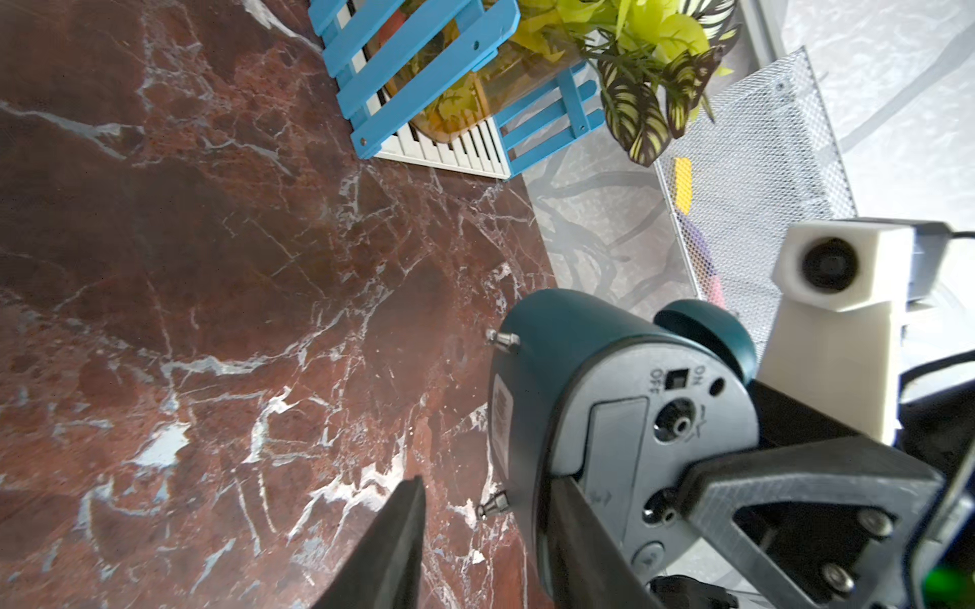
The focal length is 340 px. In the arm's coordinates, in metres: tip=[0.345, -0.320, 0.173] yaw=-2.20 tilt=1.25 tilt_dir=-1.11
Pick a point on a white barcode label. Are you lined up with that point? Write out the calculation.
White barcode label: pixel (502, 402)
Spot straight below the gripper: (236, 506)
Offset right in the image ≈ 0.011 m
Offset up in the image ≈ 0.027 m
Image right, in the arm's axes = (cos(yaw), sin(yaw)) = (cos(-2.20), sin(-2.20)) = (-0.589, -0.808)
Image up, in the arm's axes = (-sin(yaw), cos(yaw)) = (0.808, -0.589)
Move = offset right × image right + offset up × image up = 0.011 × (-0.589, -0.808) + 0.027 × (0.808, -0.589) = (0.015, -0.025) m
Goal = tip + move = (0.345, -0.320) + (0.015, -0.025) = (0.360, -0.345) m
Length of the move = √(0.015² + (-0.025)²) = 0.029 m
Lined up (within 0.02 m)? 0.029 ≥ 0.02, so no
